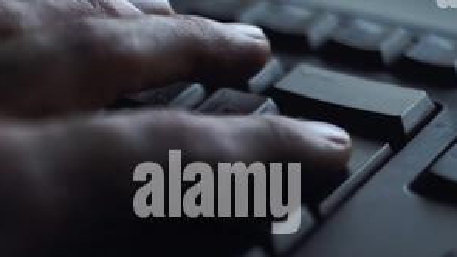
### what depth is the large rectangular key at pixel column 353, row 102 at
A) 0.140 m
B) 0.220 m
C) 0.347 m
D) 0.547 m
C)

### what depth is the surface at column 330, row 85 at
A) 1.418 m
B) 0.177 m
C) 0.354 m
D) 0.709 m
C)

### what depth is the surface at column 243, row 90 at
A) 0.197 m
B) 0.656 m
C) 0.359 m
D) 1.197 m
C)

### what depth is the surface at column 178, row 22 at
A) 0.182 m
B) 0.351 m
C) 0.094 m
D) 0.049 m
B)

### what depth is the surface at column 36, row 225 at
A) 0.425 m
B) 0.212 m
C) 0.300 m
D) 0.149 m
C)

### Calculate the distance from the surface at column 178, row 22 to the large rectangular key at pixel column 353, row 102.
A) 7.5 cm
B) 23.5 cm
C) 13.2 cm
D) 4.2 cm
D)

